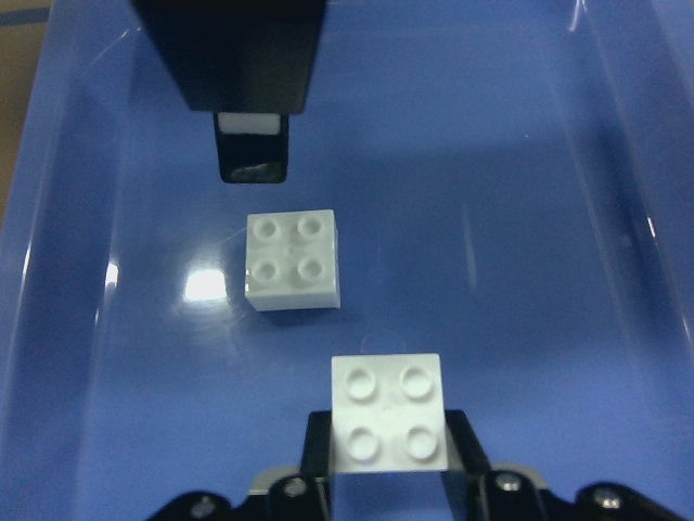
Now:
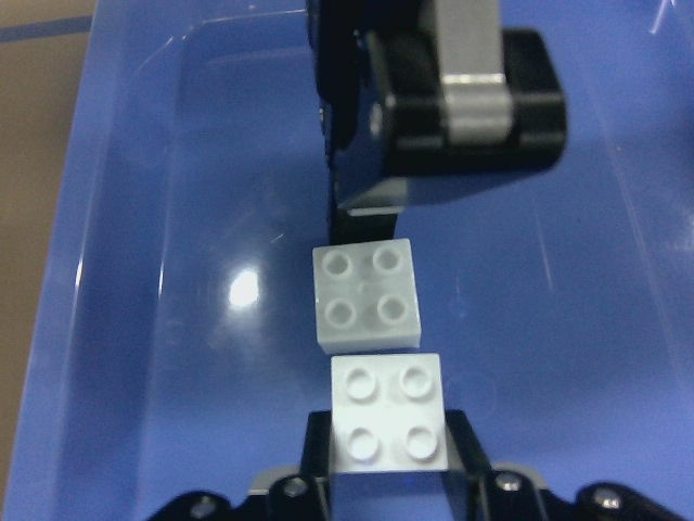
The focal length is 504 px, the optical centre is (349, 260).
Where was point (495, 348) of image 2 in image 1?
[408, 310]
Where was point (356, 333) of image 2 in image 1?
[279, 289]
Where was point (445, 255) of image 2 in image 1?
[368, 229]
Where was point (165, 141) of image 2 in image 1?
[118, 125]
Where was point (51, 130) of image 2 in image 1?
[11, 115]
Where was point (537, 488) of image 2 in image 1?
on the gripper
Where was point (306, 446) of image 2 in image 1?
on the gripper
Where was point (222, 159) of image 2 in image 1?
[170, 142]
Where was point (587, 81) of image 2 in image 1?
[503, 77]
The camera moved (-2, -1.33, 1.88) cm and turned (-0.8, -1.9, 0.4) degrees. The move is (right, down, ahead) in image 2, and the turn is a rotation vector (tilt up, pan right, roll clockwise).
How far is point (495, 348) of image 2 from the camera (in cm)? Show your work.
In image 1: (408, 310)
Lens distortion: small
With the camera's turn undone = (408, 310) rotated by (0.8, 1.9, -0.4) degrees = (425, 303)
Parallax in x = 425 − 495 = -70 px
Pixels from centre = 425 − 349 = 76 px
Depth = (focal length × move right − pixels from centre × move ahead) / parallax = (504 × (-2) − 76 × 1.88) / (-70) = (-1008 − 142.88) / (-70) = -1150.88 / (-70) = 16.4 cm
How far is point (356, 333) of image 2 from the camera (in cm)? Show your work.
In image 1: (279, 289)
Lens distortion: small
With the camera's turn undone = (279, 289) rotated by (0.8, 1.9, -0.4) degrees = (296, 282)
Parallax in x = 296 − 356 = -60 px
Pixels from centre = 296 − 349 = -53 px
Depth = (focal length × move right − pixels from centre × move ahead) / parallax = (504 × (-2) − (-53) × 1.88) / (-60) = (-1008 − (-99.64)) / (-60) = -908.36 / (-60) = 15.1 cm
